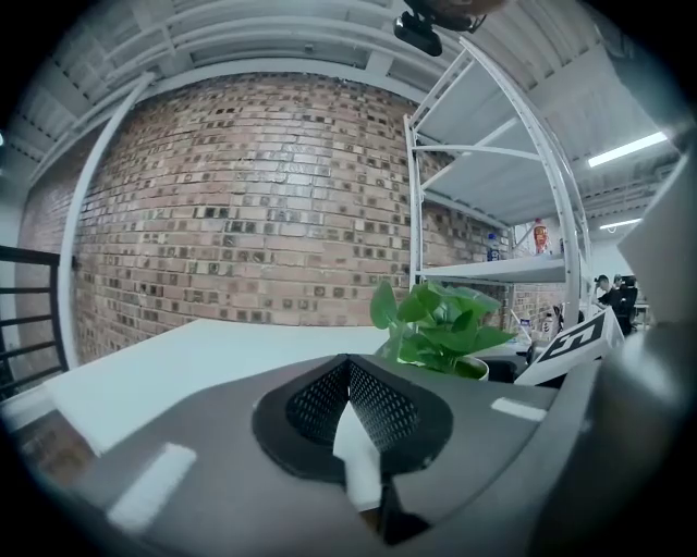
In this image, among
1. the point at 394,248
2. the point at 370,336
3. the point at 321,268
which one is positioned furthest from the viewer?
the point at 394,248

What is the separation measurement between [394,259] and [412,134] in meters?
0.765

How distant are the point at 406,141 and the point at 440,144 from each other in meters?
0.232

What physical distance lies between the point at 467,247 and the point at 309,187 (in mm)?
952

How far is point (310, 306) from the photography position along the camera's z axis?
652 mm

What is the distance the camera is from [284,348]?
0.429 m

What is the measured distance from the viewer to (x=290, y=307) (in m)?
0.633

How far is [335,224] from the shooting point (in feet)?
2.249

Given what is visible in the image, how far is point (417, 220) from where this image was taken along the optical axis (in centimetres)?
71.8

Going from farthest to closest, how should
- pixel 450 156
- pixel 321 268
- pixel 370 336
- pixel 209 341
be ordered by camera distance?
pixel 450 156
pixel 321 268
pixel 370 336
pixel 209 341

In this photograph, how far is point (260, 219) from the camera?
2.009 ft

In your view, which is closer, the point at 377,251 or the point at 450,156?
the point at 377,251

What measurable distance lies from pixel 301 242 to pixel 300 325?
343 mm

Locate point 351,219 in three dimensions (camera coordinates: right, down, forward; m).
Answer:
(0.011, -0.254, 0.702)

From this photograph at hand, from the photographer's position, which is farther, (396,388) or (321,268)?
(321,268)

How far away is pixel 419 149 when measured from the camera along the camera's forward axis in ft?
2.195

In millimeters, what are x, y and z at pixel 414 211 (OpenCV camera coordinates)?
(310, -309, 718)

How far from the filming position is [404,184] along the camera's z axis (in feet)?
2.538

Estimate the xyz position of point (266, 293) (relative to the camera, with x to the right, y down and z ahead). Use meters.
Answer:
(-0.328, 0.066, 0.612)

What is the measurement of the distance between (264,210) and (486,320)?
56.34 inches

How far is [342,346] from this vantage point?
47.6 cm

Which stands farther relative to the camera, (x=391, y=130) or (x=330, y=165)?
(x=391, y=130)

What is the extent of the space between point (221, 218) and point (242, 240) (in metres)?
0.147
